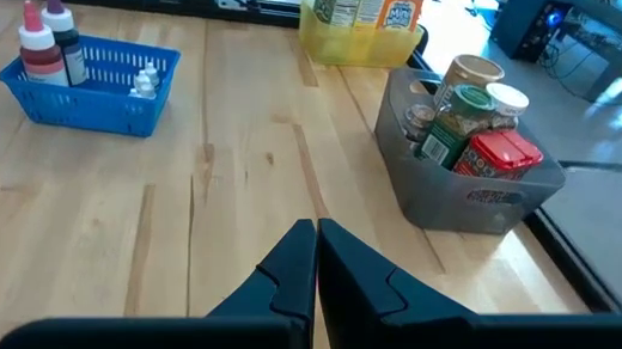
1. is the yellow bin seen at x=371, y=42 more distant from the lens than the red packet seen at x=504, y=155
Yes.
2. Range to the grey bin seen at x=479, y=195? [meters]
0.366 m.
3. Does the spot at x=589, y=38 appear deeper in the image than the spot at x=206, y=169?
Yes.
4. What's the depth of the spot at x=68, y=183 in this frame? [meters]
0.346 m.
